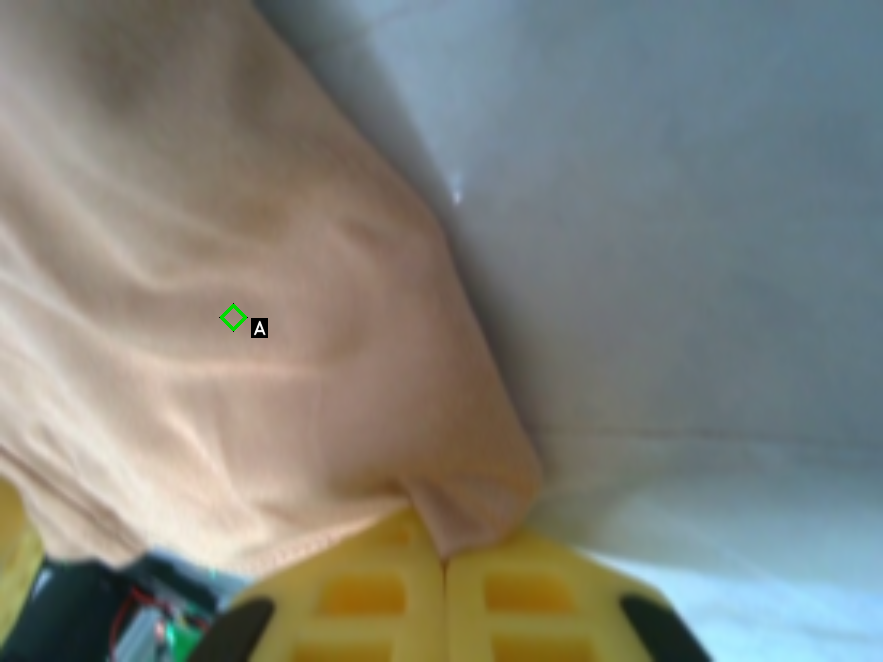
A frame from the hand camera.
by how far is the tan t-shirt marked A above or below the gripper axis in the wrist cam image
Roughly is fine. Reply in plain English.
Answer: Go 44 mm up.
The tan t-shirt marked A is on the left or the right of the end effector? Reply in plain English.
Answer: Confirmed: left.
